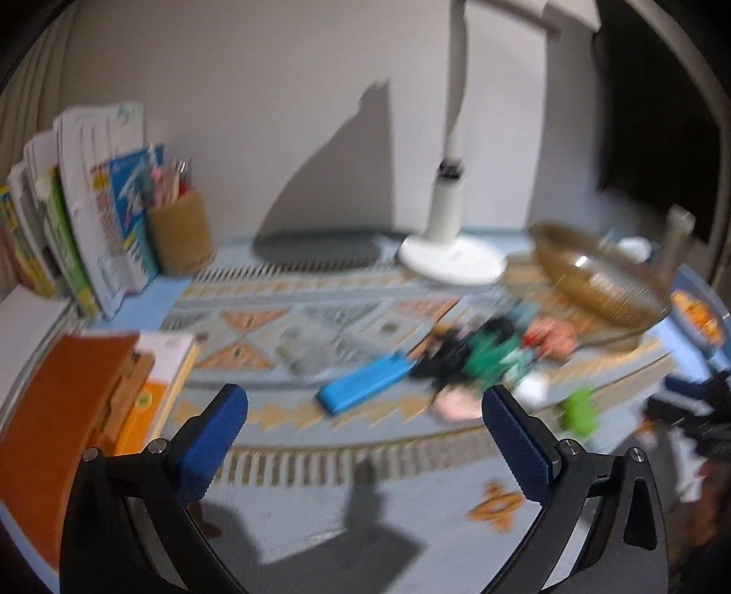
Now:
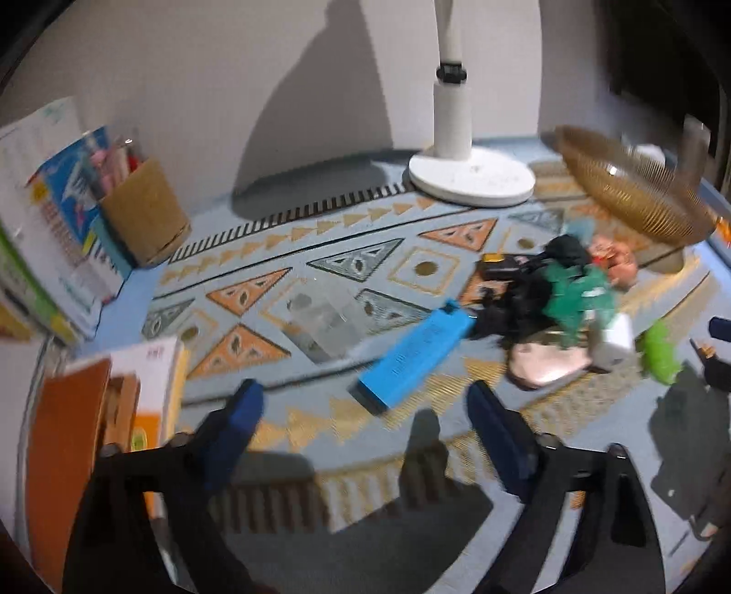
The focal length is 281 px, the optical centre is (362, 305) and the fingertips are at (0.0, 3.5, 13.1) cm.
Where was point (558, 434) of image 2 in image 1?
[460, 460]
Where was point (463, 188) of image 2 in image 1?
[440, 268]
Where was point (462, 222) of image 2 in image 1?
[431, 296]
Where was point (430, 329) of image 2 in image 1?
[378, 367]
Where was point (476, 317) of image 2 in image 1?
[417, 364]
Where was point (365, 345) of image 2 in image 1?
[331, 371]
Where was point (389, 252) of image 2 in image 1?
[367, 310]
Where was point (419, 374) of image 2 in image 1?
[363, 395]
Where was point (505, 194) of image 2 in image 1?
[475, 276]
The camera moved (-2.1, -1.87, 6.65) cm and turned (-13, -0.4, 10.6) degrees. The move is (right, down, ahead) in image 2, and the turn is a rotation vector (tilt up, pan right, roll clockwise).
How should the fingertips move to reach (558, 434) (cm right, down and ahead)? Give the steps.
In image 1: (460, 460)
Lens distortion: too large to triangulate
Depth by eye ~ 11.4 cm
Right of the camera ~ 10.8 cm
Down from the camera ~ 7.1 cm
Offset = (right, down, depth) - fingertips = (10.8, 7.1, 11.4) - (0.0, 3.5, 13.1) = (10.8, 3.6, -1.7) cm
Between the fingers? no
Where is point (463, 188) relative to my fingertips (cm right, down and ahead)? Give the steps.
In image 1: (440, 268)
Lens distortion: too large to triangulate
Depth by eye ~ 25.7 cm
Right of the camera ~ 10.3 cm
Down from the camera ~ -12.0 cm
Offset = (right, down, depth) - fingertips = (10.3, -12.0, 25.7) - (0.0, 3.5, 13.1) = (10.3, -15.5, 12.6) cm
Between the fingers? no
